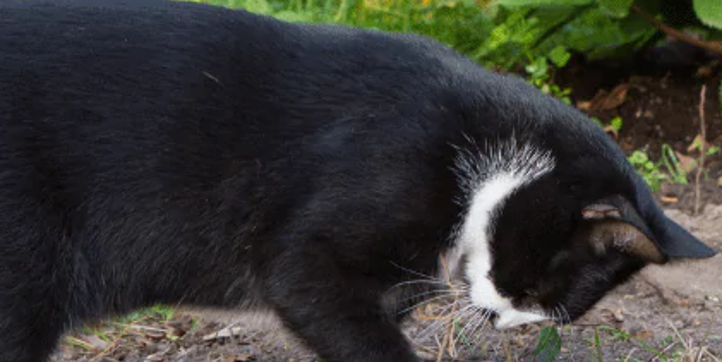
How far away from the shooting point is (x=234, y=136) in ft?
8.12

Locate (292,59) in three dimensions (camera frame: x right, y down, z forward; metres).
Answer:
(-0.13, -0.23, 2.57)

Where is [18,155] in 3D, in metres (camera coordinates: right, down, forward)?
(-0.61, -0.05, 2.34)

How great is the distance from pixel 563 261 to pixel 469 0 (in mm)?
3220

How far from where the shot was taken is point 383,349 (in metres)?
2.51

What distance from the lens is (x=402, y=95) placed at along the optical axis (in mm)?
2559

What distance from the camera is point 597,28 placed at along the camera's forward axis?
4759mm

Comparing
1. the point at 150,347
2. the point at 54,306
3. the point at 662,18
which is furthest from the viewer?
the point at 662,18

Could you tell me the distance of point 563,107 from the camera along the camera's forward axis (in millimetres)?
2758

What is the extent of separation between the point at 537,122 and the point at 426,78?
233 millimetres

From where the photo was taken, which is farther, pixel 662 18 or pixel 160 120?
pixel 662 18

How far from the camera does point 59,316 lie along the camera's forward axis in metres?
2.43

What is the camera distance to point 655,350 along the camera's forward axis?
3013mm

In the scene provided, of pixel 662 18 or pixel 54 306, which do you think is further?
pixel 662 18

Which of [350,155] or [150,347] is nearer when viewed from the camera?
[350,155]

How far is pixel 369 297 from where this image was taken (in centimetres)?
252

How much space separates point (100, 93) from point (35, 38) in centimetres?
16

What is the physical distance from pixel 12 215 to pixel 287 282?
0.52 m

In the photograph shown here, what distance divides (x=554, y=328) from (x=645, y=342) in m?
0.30

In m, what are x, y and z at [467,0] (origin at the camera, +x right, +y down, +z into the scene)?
(0.44, -0.75, 5.72)

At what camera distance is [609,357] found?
3.05 m

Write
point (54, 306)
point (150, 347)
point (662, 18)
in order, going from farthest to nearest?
point (662, 18), point (150, 347), point (54, 306)

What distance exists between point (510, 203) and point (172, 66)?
0.70m
